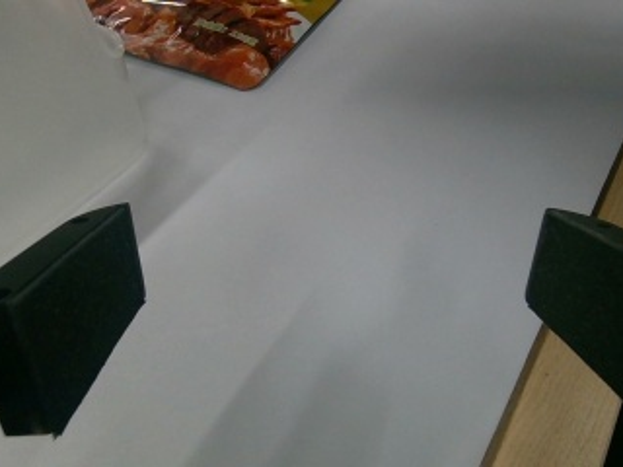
- What's the depth to point (47,310)? No need to be exact. Say it as you would aloud.
- Six centimetres
- What depth does the camera see point (423,366) at? No need to be exact. Say it as you would aloud.
- Fourteen centimetres
- Point (571,144) is how far from the camera? No need to be exact. Say it as you would aloud.
- Twenty centimetres
- Tell me how far it is between point (495,281) and point (446,129). No need to be exact. Say it as you would aloud.
- Nine centimetres
- For point (349,90) and point (94,170), how much farther from the camera is the first? No need to be exact. Say it as you would aloud.
- Five centimetres
- Does point (446,129) fall at a range of less than 10 centimetres from the camera?
- No
